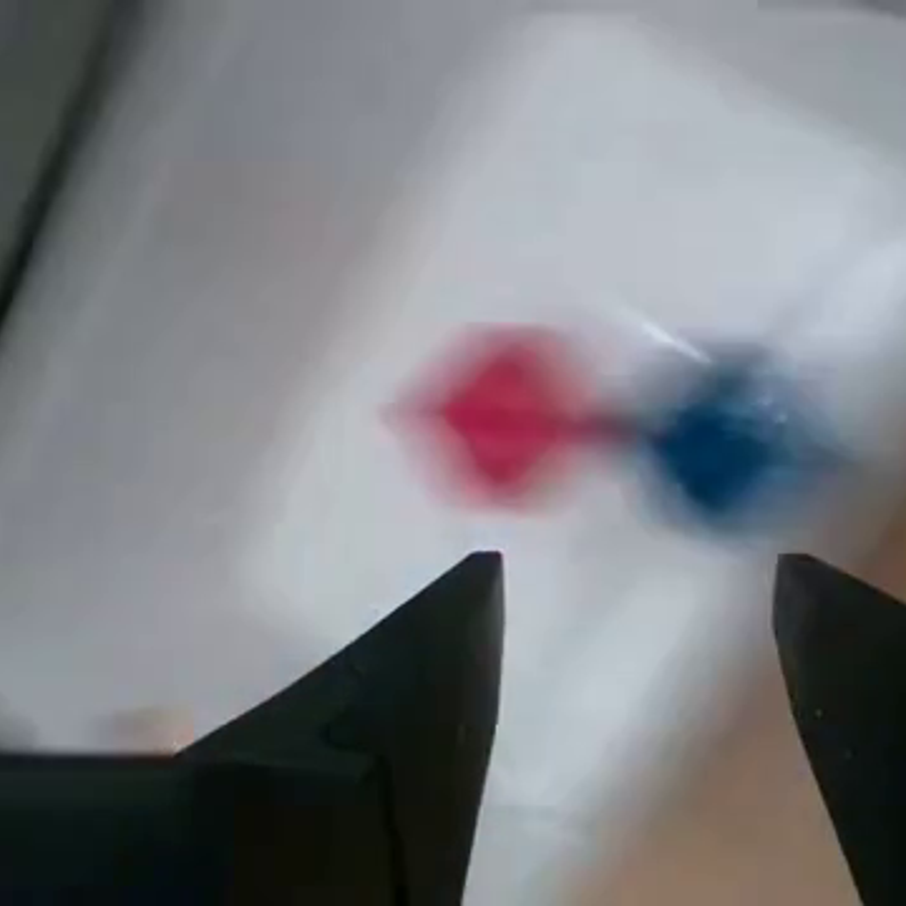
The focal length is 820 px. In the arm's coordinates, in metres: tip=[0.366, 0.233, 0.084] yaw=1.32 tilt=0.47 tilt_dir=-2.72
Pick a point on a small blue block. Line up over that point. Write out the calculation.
Small blue block: pixel (728, 439)
Where the gripper would land: (722, 546)
Gap right in the image ≈ 0.002 m
Gap up in the image ≈ 0.025 m
Image right, in the arm's axes = (cos(yaw), sin(yaw)) = (cos(1.32), sin(1.32)) = (0.248, 0.969)
Image up, in the arm's axes = (-sin(yaw), cos(yaw)) = (-0.969, 0.248)
Move = gap right · image right + gap up · image up = 0.002 · (0.248, 0.969) + 0.025 · (-0.969, 0.248) = (-0.024, 0.008) m
Goal = tip + move = (0.366, 0.233) + (-0.024, 0.008) = (0.342, 0.241) m
Length of the move = √((-0.024)² + 0.008²) = 0.025 m
Lined up already (within 0.02 m)? 0.025 ≥ 0.02, so no
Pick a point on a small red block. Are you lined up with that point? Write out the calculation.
Small red block: pixel (494, 419)
Where the gripper would land: (722, 546)
Gap right in the image ≈ -0.058 m
Gap up in the image ≈ 0.032 m
Image right, in the arm's axes = (cos(yaw), sin(yaw)) = (cos(1.32), sin(1.32)) = (0.248, 0.969)
Image up, in the arm's axes = (-sin(yaw), cos(yaw)) = (-0.969, 0.248)
Move = gap right · image right + gap up · image up = -0.058 · (0.248, 0.969) + 0.032 · (-0.969, 0.248) = (-0.045, -0.048) m
Goal = tip + move = (0.366, 0.233) + (-0.045, -0.048) = (0.321, 0.185) m
Length of the move = √((-0.045)² + (-0.048)²) = 0.066 m
Lined up (within 0.02 m)? 0.066 ≥ 0.02, so no
